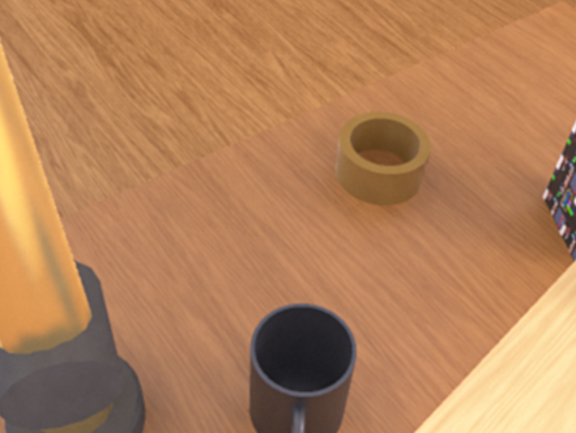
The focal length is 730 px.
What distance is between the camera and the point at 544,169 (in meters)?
0.840

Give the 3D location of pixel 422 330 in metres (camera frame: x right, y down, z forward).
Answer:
(0.126, 0.106, 0.687)

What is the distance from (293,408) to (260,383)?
3.0 centimetres

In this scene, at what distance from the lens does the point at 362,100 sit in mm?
907

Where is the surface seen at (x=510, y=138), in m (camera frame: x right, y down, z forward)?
(0.267, -0.094, 0.873)

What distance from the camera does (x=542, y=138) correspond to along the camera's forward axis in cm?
87.6

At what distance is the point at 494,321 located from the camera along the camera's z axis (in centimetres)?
69.7

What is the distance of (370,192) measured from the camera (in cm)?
77.9

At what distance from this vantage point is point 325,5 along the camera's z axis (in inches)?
105.60

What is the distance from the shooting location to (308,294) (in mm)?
707

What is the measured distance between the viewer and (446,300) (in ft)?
2.331

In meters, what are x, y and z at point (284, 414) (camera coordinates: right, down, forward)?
(-0.003, 0.148, 0.556)

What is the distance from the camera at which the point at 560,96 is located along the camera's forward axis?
3.058ft
